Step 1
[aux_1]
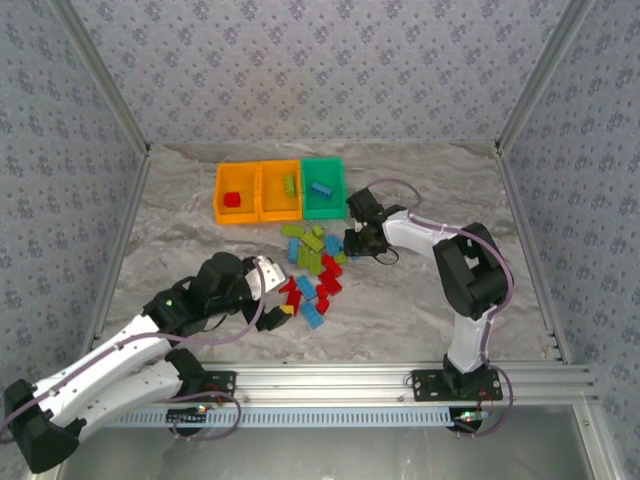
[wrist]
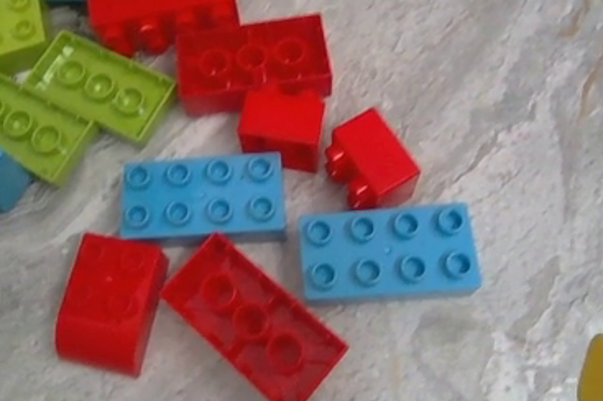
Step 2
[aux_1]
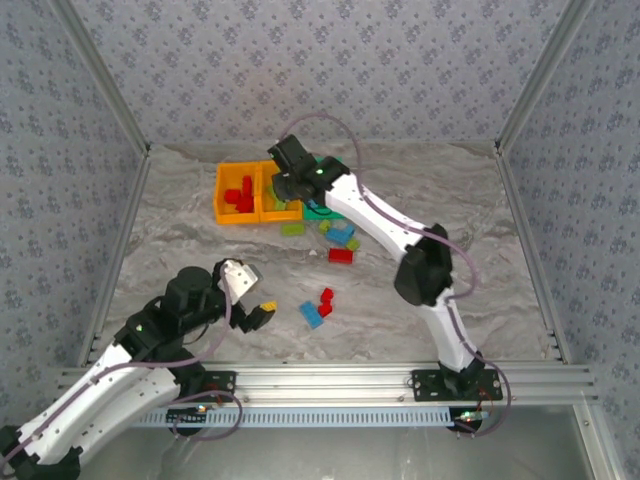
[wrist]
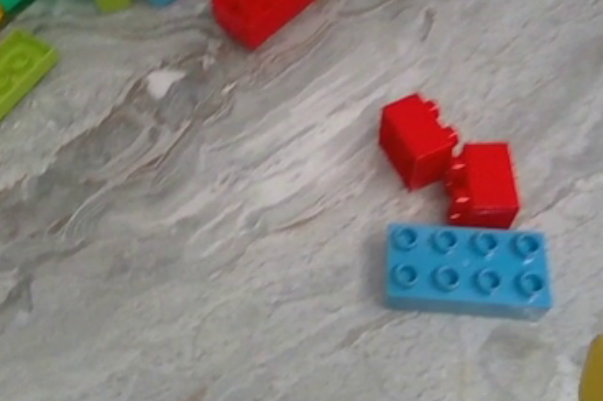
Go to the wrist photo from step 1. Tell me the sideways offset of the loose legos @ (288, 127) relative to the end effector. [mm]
right 12
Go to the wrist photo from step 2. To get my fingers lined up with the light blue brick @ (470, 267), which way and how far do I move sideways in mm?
right 86
